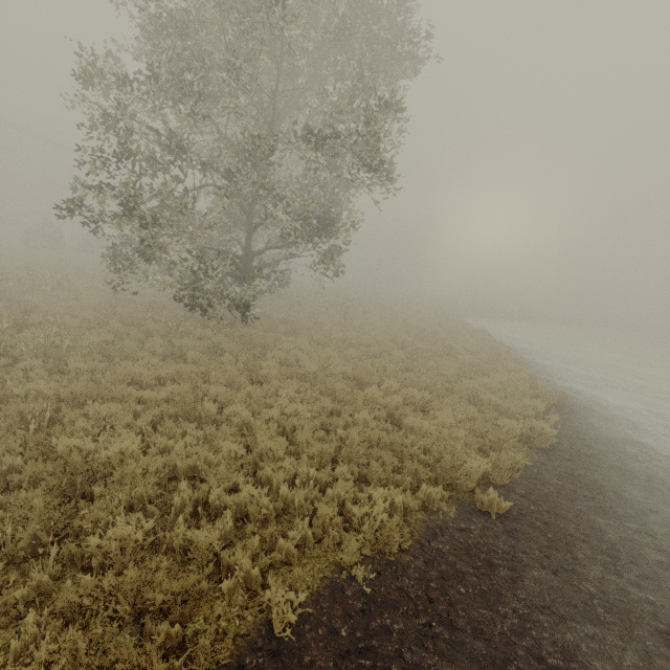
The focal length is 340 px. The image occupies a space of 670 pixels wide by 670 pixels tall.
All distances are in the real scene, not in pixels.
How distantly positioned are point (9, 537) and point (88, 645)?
172 centimetres

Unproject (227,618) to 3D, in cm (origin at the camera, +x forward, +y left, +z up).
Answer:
(367, 118, -310)

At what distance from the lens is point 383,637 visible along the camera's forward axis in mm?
3742

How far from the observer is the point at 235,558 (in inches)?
160

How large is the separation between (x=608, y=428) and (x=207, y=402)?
12572mm

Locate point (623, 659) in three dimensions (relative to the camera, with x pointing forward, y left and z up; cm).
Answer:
(393, -338, -380)

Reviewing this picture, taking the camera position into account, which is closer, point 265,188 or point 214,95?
point 265,188

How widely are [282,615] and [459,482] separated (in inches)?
167

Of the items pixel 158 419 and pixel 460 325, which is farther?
pixel 460 325

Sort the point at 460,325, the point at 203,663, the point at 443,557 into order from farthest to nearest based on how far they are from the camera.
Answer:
the point at 460,325 > the point at 443,557 > the point at 203,663

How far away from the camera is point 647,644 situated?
13.6 ft

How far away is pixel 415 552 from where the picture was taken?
493cm

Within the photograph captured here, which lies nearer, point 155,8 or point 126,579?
point 126,579

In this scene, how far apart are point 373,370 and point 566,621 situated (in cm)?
831

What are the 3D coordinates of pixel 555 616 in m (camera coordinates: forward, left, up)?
(4.32, -2.84, -3.62)

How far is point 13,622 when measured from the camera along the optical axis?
333cm

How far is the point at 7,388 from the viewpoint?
23.4 ft

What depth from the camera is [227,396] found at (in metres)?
7.85

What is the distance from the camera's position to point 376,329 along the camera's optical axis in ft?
65.8

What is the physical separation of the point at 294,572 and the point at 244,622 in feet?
2.68

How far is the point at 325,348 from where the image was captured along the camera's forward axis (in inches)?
565

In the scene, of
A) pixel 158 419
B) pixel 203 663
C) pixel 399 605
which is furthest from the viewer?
pixel 158 419
